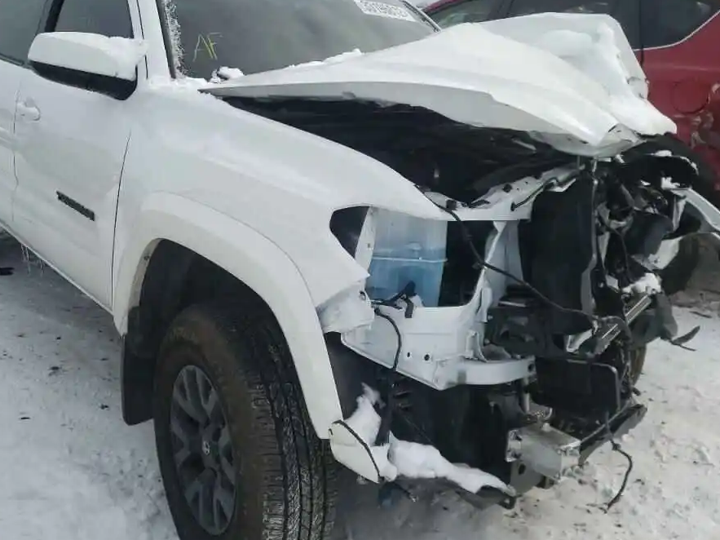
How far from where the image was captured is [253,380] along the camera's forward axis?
6.93 ft

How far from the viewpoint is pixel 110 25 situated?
3.06 meters

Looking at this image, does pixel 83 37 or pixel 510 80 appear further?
pixel 83 37

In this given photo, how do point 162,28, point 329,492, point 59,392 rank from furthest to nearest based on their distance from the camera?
1. point 59,392
2. point 162,28
3. point 329,492

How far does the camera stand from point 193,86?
2600mm

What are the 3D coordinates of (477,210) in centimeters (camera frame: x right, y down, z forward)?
(30, -15, 202)

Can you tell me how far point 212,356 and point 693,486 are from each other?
6.34 feet

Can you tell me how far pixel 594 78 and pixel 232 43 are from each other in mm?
1312

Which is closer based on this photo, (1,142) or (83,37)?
(83,37)

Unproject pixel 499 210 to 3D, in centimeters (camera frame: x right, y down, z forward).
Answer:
(36, -16, 206)

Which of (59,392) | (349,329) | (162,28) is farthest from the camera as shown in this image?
(59,392)

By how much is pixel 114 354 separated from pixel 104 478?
1.07 m

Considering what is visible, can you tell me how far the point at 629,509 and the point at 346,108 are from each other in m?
1.77

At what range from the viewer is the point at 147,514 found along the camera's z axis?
8.88 feet

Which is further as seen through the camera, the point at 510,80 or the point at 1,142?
the point at 1,142

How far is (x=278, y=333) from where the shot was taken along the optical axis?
2.19 m

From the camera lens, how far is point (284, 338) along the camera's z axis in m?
2.16

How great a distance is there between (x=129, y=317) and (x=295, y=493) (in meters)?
0.89

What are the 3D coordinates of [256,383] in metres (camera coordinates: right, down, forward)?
(-0.28, 0.30, 2.11)

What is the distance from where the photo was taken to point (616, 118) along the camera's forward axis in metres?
2.18

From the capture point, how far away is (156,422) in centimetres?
259

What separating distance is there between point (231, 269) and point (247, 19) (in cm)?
133

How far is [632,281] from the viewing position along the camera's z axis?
2408 mm
